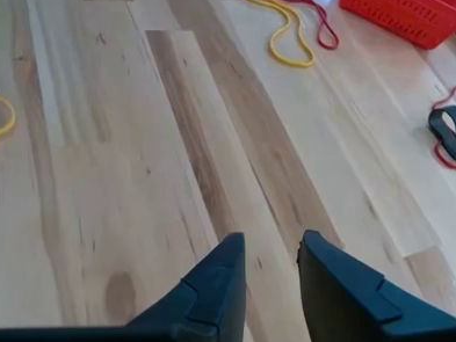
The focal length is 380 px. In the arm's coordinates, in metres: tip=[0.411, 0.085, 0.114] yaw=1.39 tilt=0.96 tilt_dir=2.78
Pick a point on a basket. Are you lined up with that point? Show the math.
Basket: at (421, 5)
Where the gripper would land if lowered straight down: (206, 332)
Gap right in the picture: about 0.207 m
Gap up in the picture: about 0.335 m
Picture right, in the arm's axes = (cos(yaw), sin(yaw)) = (cos(1.39), sin(1.39)) = (0.180, 0.984)
Picture up, in the arm's axes = (-sin(yaw), cos(yaw)) = (-0.984, 0.180)
Move = gap right * picture right + gap up * picture up = 0.207 * (0.180, 0.984) + 0.335 * (-0.984, 0.180) = (-0.292, 0.264) m
Target = tip + move = (0.411, 0.085) + (-0.292, 0.264) = (0.119, 0.349) m
Distance to move = sqrt((-0.292)^2 + 0.264^2) = 0.394 m
Lined up (within 0.02 m)? 0.394 >= 0.02, so no
